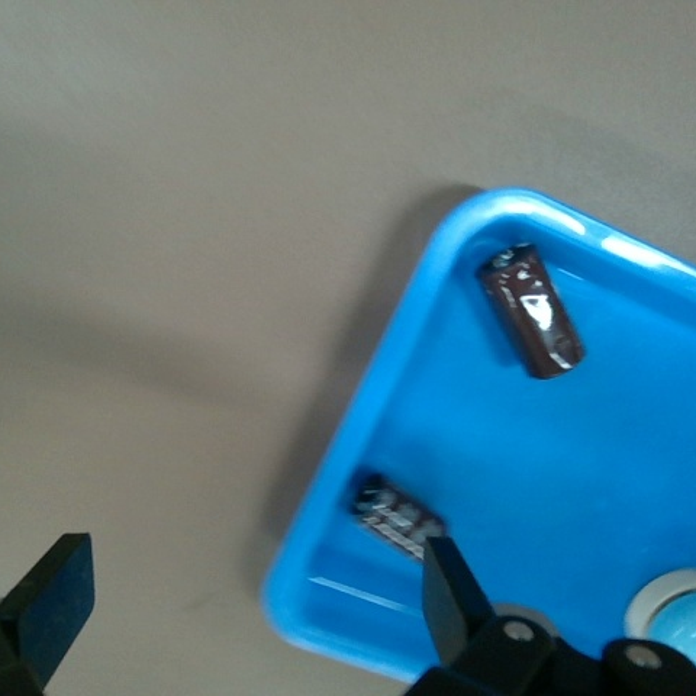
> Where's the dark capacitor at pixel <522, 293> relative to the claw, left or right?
Right.
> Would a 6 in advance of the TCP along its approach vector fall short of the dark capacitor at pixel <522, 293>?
No.
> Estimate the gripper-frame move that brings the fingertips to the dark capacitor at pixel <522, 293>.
Right by 4.5 in, up by 3.2 in and forward by 3.8 in.
